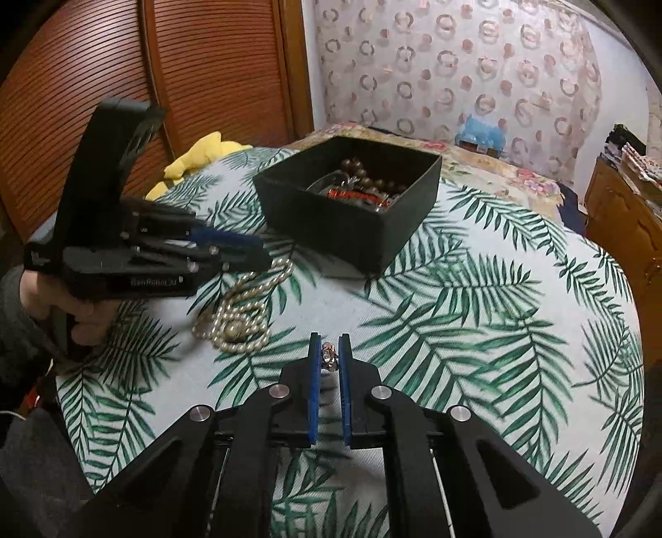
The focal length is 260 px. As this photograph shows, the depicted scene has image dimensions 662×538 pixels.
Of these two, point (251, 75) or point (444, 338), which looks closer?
point (444, 338)

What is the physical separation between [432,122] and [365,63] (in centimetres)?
72.9

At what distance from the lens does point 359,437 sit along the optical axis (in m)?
0.065

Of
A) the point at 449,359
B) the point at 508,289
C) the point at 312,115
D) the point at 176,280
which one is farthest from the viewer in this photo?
the point at 312,115

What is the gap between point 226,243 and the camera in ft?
0.566

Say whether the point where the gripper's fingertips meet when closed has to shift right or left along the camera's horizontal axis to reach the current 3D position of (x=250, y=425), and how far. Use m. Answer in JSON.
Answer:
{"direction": "left", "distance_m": 0.023}

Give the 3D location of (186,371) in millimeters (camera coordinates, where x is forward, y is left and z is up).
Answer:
(147, 98, -63)

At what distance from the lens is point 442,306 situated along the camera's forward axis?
0.164 m

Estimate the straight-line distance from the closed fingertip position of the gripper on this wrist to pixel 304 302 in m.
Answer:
0.056

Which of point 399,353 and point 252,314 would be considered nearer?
point 399,353

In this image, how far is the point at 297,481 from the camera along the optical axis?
0.100 m

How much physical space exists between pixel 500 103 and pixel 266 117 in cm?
161.0

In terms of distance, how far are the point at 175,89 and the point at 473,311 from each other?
1109mm

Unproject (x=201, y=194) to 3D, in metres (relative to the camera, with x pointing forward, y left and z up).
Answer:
(0.326, 0.186, 0.123)

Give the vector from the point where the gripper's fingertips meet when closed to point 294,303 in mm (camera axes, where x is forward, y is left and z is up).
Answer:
(50, 26, 19)

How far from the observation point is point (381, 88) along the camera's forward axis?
1.597m

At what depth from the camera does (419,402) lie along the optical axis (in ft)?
0.402

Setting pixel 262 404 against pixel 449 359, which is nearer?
pixel 262 404

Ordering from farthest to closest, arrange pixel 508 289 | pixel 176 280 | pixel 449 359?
pixel 508 289, pixel 449 359, pixel 176 280

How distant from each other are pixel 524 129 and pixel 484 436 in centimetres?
209.9

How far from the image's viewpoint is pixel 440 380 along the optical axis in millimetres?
130

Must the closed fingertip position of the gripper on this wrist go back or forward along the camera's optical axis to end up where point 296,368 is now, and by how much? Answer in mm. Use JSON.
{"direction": "back", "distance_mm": 35}

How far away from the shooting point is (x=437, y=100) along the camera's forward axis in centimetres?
144.6

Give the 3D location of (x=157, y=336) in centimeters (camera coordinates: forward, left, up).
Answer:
(16.8, 13.8, -4.6)

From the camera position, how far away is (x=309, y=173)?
0.833 feet

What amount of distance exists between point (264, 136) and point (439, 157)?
119.7cm

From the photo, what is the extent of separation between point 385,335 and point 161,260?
139 millimetres
